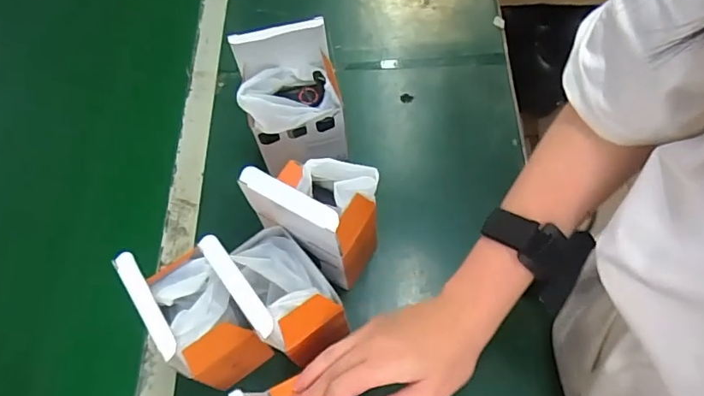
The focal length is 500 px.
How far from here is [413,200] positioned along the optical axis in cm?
59.9

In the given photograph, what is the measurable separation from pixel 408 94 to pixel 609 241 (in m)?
0.393

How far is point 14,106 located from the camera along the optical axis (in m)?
1.039

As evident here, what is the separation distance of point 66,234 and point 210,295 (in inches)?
35.37

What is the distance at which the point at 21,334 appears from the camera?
1.098m

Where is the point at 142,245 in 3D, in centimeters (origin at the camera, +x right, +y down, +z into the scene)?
(-51.3, 11.5, 122.6)

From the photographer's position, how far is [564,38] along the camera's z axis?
1.181 metres

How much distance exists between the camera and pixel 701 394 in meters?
0.279

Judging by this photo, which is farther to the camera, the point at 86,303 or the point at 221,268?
the point at 86,303

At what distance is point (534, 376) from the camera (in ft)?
1.794

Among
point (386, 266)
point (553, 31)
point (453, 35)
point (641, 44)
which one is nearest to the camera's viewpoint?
point (641, 44)

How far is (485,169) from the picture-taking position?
0.612 m

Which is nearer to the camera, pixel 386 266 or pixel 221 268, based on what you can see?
pixel 221 268

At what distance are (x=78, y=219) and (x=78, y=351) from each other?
0.298 metres

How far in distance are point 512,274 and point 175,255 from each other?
0.387m

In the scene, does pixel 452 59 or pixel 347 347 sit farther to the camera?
pixel 452 59

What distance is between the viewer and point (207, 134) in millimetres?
656

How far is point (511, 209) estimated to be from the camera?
381 millimetres

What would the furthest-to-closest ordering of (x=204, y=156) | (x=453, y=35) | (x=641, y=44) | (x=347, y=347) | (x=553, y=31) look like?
(x=553, y=31)
(x=453, y=35)
(x=204, y=156)
(x=347, y=347)
(x=641, y=44)

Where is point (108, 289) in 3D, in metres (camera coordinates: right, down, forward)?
(-0.567, 0.213, 1.165)

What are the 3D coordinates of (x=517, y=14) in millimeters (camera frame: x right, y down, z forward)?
(388, -429, 1177)

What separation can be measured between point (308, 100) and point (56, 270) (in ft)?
2.900

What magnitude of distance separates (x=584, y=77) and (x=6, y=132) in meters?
1.125
